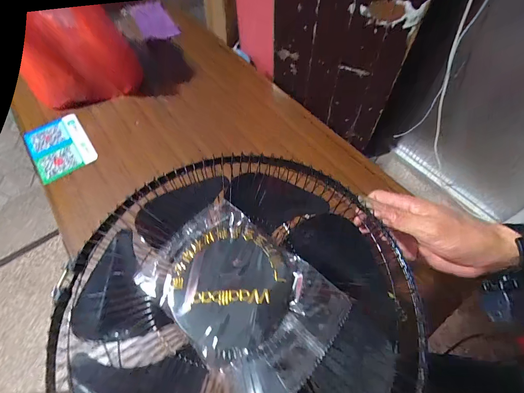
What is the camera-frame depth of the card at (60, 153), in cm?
64.7
